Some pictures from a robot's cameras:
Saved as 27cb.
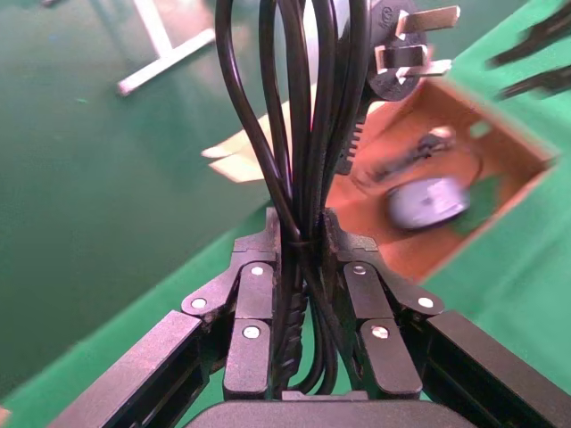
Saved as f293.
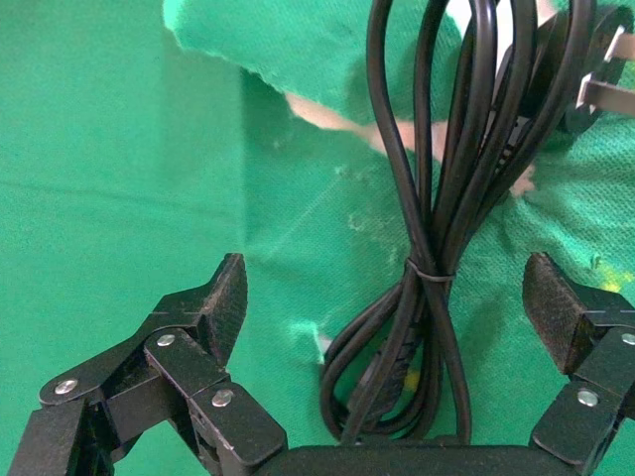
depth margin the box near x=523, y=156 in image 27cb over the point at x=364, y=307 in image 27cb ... 36 cm
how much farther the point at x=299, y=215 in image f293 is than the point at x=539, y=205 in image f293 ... 5 cm
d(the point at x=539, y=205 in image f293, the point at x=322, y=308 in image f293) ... 11 cm
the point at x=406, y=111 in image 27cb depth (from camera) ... 54 cm
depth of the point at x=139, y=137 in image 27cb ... 60 cm
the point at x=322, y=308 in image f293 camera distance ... 22 cm
